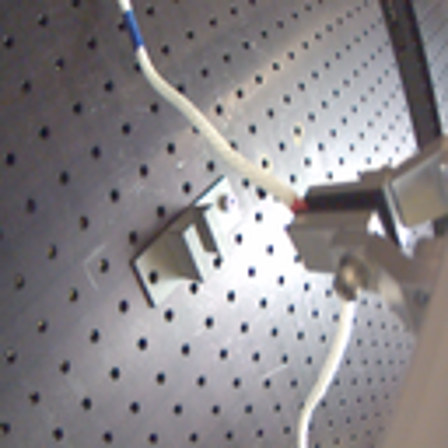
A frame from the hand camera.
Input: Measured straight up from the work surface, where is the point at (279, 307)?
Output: Approx. 0 centimetres.
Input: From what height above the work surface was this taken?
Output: Approx. 23 centimetres.
